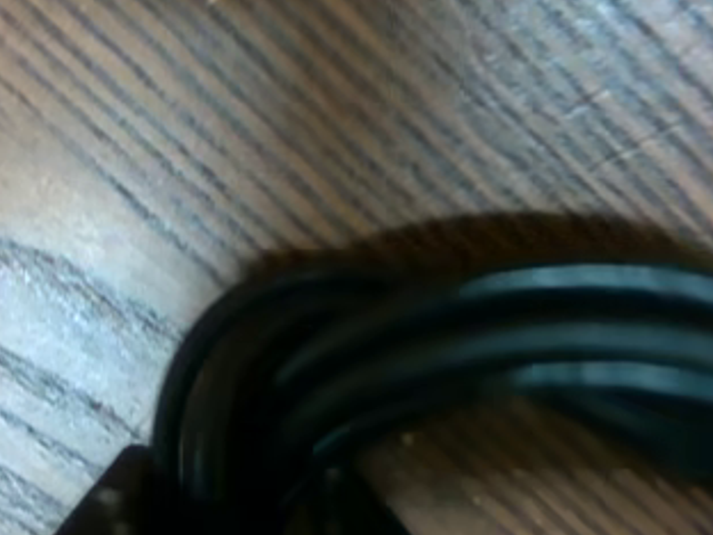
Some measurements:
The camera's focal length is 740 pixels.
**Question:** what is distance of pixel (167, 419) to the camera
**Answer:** ~4.0 in

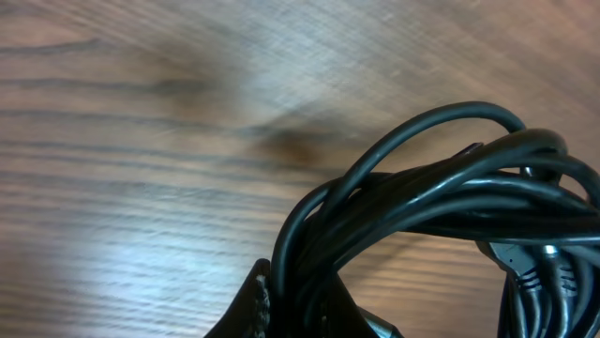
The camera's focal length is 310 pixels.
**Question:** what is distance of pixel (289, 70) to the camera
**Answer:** ~6.1 in

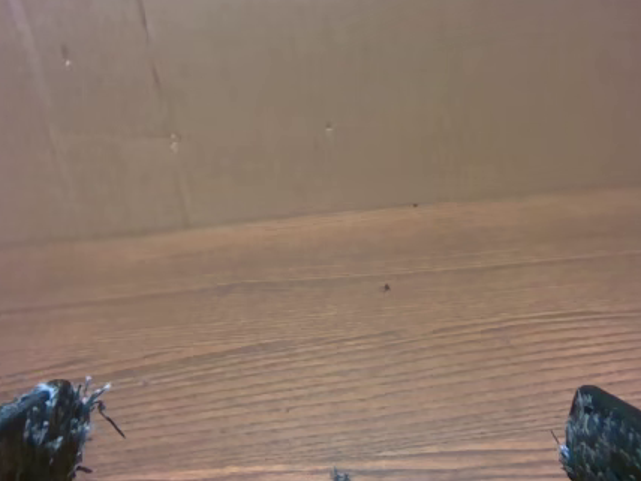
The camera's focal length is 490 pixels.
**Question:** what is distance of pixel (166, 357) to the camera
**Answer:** ~16.0 in

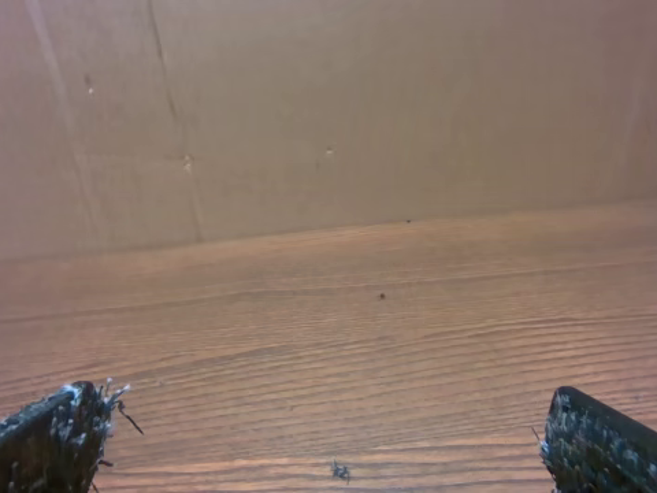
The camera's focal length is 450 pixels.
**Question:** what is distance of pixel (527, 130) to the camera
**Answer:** ~22.6 in

